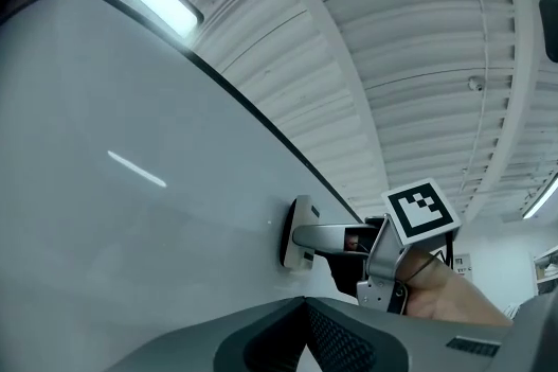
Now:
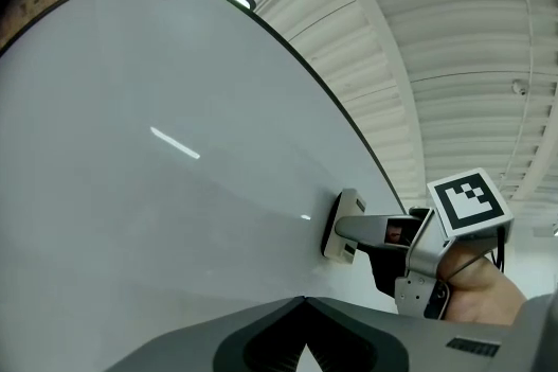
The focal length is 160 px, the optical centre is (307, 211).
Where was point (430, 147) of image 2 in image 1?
[389, 153]
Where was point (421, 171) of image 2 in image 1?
[383, 177]
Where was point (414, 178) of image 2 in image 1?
[376, 185]
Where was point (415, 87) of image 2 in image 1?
[370, 94]
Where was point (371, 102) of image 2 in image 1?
[326, 112]
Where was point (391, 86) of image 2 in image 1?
[345, 95]
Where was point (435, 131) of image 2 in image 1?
[393, 137]
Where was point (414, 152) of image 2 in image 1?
[374, 159]
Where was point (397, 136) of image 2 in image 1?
[356, 145]
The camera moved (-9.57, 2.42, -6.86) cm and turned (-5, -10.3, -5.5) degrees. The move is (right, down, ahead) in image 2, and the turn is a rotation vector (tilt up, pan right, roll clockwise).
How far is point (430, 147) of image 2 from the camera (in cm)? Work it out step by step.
In image 1: (389, 153)
Lens distortion: too large to triangulate
Depth by eye: about 152.4 cm
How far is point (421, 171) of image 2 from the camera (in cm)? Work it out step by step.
In image 1: (383, 177)
Lens distortion: too large to triangulate
Depth by eye: about 184.1 cm
